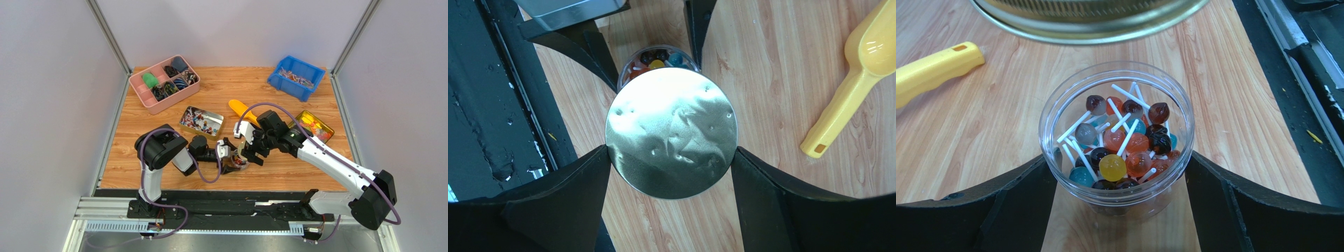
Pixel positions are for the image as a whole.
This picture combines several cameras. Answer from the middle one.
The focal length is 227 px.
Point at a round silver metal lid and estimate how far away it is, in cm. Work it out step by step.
Location: (671, 134)
Edges: (653, 69), (690, 197)
Apparent span = √((690 − 653)² + (197 − 69)²) = 133 px
Actual span ≈ 8.0 cm
Distance from the camera = focal length × actual span ÷ apparent span = 227 × 8.0 ÷ 133 = 13.7 cm
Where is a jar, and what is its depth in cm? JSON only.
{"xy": [659, 57], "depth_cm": 20.2}
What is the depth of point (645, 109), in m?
0.132
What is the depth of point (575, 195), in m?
0.095
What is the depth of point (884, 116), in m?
0.299
